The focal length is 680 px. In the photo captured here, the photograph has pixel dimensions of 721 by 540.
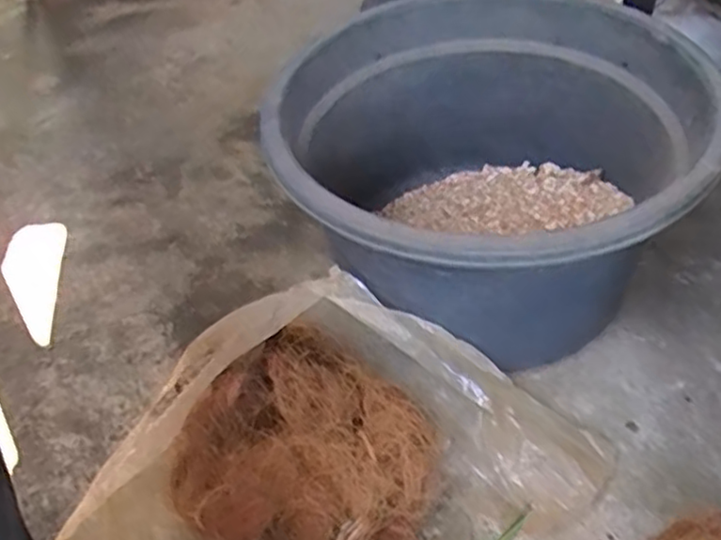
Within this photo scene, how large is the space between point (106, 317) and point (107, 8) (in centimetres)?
88.9

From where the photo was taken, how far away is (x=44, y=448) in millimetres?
813

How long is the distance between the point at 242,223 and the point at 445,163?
0.33 metres

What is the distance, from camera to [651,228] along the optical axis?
594 millimetres

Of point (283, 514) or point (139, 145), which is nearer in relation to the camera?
point (283, 514)

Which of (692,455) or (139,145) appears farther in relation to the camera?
(139,145)

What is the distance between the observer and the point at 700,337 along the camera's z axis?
2.759 ft

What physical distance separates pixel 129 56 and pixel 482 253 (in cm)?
113.3

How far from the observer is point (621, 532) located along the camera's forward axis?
2.275ft

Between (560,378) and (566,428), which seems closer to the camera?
(566,428)

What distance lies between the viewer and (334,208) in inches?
25.81

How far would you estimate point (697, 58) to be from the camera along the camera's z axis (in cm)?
71.7

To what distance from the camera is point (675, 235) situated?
933 millimetres

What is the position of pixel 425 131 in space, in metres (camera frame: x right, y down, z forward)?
(0.093, -0.201, 0.982)

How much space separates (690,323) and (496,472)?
0.33 meters

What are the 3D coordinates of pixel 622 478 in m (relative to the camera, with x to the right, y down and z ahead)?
(0.281, 0.224, 0.730)

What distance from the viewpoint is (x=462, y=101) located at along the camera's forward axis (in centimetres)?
97.2

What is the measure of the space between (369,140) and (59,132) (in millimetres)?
665

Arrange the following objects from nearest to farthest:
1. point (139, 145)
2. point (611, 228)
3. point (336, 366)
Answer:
point (611, 228) < point (336, 366) < point (139, 145)

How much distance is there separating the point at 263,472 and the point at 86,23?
1.23 metres

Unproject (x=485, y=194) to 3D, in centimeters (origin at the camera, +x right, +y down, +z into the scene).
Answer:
(17.8, -10.7, 97.0)

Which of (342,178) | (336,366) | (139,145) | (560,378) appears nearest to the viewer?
(336,366)

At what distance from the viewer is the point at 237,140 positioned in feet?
3.88
